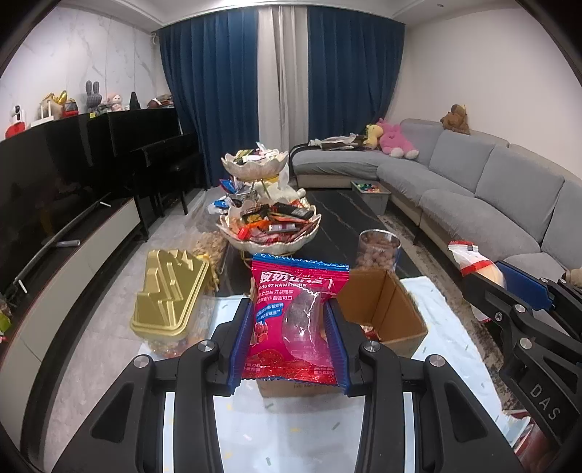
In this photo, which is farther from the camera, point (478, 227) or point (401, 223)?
point (401, 223)

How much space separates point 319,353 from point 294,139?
2.713 m

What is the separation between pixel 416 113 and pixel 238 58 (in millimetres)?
2234

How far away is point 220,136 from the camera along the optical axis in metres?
2.318

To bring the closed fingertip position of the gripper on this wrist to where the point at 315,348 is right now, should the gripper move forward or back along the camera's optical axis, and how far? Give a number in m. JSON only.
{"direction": "back", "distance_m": 0.038}

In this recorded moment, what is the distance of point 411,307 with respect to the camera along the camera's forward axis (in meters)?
0.285

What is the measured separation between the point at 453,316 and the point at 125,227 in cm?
180.0

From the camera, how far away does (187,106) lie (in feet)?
6.838

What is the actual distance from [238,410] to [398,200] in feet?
5.568

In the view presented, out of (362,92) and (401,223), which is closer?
(401,223)

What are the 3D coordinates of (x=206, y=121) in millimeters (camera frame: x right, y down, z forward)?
(-967, -1476, 2203)

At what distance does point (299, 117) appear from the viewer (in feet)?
7.619

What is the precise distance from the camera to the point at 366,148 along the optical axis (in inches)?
84.80

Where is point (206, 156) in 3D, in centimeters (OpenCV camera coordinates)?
(-98.5, -109.4, 240.4)

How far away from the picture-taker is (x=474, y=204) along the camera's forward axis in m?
0.957

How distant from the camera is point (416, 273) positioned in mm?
565

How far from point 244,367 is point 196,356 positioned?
0.097 feet

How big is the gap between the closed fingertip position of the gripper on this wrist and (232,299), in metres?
0.409

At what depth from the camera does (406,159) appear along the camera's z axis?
6.439 ft

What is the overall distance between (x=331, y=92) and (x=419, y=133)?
1.118m

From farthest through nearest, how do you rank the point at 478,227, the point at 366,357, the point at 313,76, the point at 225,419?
the point at 313,76 → the point at 478,227 → the point at 225,419 → the point at 366,357

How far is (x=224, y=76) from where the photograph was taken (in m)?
1.921

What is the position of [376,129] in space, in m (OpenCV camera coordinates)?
(1.016, -1.363, 2.183)

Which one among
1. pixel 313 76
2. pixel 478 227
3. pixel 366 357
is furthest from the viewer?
pixel 313 76

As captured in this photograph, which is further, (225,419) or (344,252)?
(344,252)

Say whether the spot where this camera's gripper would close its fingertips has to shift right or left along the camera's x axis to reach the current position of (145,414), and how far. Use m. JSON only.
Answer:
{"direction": "left", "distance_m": 0.043}

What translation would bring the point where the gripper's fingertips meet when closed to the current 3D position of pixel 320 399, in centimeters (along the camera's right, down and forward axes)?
(5.3, 21.6, 17.6)
